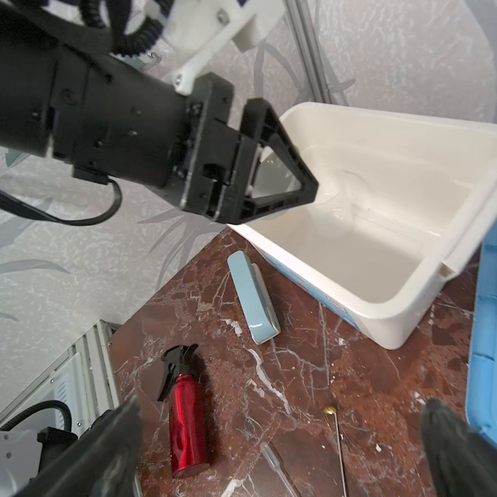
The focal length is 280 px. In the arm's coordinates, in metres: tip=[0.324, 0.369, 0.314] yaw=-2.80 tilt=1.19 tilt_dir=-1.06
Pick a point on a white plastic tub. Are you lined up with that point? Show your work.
White plastic tub: at (413, 195)
Where the gripper would land if lowered straight down: (382, 470)
Gap right in the image ≈ 0.125 m
Gap up in the image ≈ 0.301 m
Image right, in the arm's axes = (cos(yaw), sin(yaw)) = (cos(-2.80), sin(-2.80)) = (-0.942, -0.335)
Image up, in the arm's axes = (-sin(yaw), cos(yaw)) = (0.335, -0.942)
Move = gap right * image right + gap up * image up = 0.125 * (-0.942, -0.335) + 0.301 * (0.335, -0.942) = (-0.017, -0.325) m
Target = tip + move = (0.324, 0.369) + (-0.017, -0.325) = (0.307, 0.044) m
Length of the move = sqrt((-0.017)^2 + (-0.325)^2) = 0.325 m
Lined up (within 0.02 m)? 0.325 >= 0.02, so no
